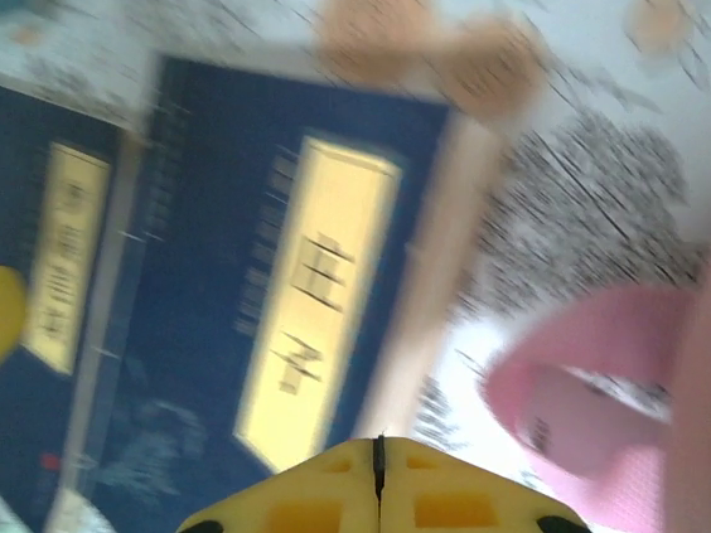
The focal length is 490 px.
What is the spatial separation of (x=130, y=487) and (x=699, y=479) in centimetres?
19.0

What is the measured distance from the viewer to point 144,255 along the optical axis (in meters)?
0.183

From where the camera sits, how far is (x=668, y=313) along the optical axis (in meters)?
0.121

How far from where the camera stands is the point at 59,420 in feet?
0.699

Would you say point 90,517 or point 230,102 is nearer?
point 230,102

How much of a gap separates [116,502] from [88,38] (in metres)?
0.192

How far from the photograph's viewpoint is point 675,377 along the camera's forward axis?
0.394 feet

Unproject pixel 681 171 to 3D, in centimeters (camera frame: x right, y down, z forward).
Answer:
(8.1, -2.3, 11.9)

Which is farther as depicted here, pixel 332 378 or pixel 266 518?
pixel 332 378

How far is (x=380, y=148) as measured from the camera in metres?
0.116

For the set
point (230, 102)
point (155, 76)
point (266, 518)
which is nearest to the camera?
point (266, 518)

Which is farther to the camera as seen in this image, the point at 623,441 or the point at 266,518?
the point at 623,441

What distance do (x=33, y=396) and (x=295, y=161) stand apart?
176mm

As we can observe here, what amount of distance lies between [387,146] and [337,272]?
0.033m

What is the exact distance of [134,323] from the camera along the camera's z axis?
0.187 m

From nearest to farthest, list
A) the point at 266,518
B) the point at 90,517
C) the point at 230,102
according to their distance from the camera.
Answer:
the point at 266,518
the point at 230,102
the point at 90,517

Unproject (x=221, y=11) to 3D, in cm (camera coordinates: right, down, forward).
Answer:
(-4.8, -9.2, 18.0)

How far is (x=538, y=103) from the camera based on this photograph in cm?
13.3

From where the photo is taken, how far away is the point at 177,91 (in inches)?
6.84

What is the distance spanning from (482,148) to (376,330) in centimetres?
6.3

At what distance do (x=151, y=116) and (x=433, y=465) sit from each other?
161 millimetres

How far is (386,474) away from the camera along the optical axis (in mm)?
74

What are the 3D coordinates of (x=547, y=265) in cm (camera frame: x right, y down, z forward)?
(5.3, 0.0, 13.4)
